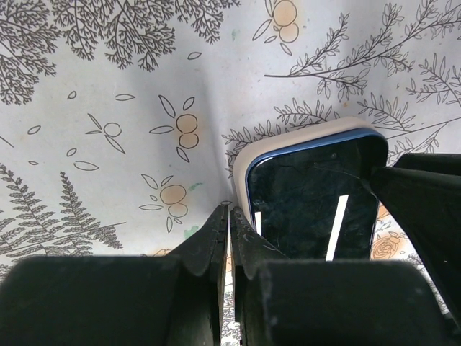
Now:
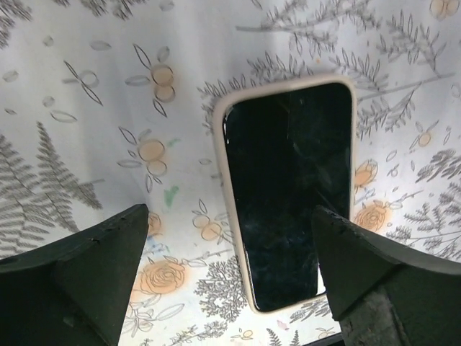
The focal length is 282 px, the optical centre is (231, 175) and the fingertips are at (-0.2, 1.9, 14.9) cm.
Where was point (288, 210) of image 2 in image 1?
[308, 252]
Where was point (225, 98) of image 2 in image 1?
[250, 146]
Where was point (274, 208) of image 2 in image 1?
[294, 250]
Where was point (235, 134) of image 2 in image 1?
[261, 187]
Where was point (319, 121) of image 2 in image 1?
[350, 174]
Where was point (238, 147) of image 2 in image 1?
[262, 199]
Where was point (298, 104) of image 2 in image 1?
[330, 158]
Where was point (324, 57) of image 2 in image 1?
[352, 100]
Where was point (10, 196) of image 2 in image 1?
[33, 240]
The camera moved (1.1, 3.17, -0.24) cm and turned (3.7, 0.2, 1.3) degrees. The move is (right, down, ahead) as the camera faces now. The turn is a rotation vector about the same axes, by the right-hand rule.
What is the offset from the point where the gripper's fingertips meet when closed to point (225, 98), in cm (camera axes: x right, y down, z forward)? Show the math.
Same point in image 1: (250, 146)
Lens distortion: small
With the camera's turn undone = (250, 146) rotated by (-3.7, -0.2, -1.3) degrees = (248, 164)
Parallax in y = 164 − 98 = 66 px
Pixels from centre = 164 − 175 = -11 px
Depth = (focal length × move down − pixels from centre × move ahead) ÷ parallax = (282 × 3.17 − (-11) × (-0.24)) ÷ 66 = (893.94 − 2.64) ÷ 66 = 891.3 ÷ 66 = 13.5 cm
Right of the camera = (x − centre x) × depth ÷ focal length = (225 − 231) × 13.5 ÷ 282 = -0.3 cm
Down from the camera = (y − centre y) × depth ÷ focal length = (98 − 175) × 13.5 ÷ 282 = -3.7 cm
From the fingertips = (right, down, depth) − fingertips = (-0.3, -3.7, 13.5) − (-0.2, 1.9, 14.9) = (-0.1, -5.6, -1.4) cm
If I closed now, would that point be between the fingertips? no
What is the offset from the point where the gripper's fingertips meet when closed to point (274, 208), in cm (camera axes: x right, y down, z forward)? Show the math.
Same point in image 1: (294, 250)
Lens distortion: small
With the camera's turn undone = (294, 250) rotated by (-3.7, -0.2, -1.3) degrees = (296, 268)
Parallax in y = 268 − 208 = 60 px
Pixels from centre = 268 − 175 = 93 px
Depth = (focal length × move down − pixels from centre × move ahead) ÷ parallax = (282 × 3.17 − 93 × (-0.24)) ÷ 60 = (893.94 − (-22.32)) ÷ 60 = 916.26 ÷ 60 = 15.3 cm
Right of the camera = (x − centre x) × depth ÷ focal length = (274 − 231) × 15.3 ÷ 282 = 2.3 cm
Down from the camera = (y − centre y) × depth ÷ focal length = (208 − 175) × 15.3 ÷ 282 = 1.8 cm
From the fingertips = (right, down, depth) − fingertips = (2.3, 1.8, 15.3) − (-0.2, 1.9, 14.9) = (2.5, -0.1, 0.4) cm
If I closed now, would that point be between the fingertips? maybe
